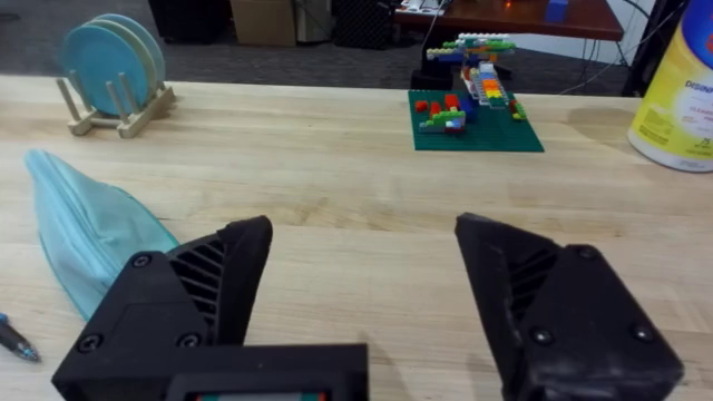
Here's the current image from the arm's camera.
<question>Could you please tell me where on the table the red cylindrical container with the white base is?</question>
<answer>It's yellow, not red; far right.</answer>
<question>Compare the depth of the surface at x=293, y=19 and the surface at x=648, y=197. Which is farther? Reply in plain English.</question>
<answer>That would be the surface at x=293, y=19.</answer>
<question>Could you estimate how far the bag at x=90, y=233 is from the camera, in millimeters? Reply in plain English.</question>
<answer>That's 272 mm.</answer>
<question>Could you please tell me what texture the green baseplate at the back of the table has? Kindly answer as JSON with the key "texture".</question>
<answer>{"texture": "studded"}</answer>
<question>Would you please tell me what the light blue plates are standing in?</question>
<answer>A wooden rack</answer>
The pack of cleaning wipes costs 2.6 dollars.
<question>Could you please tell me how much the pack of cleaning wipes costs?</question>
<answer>The pack of cleaning wipes costs 2.6 dollars.</answer>
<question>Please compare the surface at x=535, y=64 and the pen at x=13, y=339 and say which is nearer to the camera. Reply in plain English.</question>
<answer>The pen at x=13, y=339 is the nearer one.</answer>
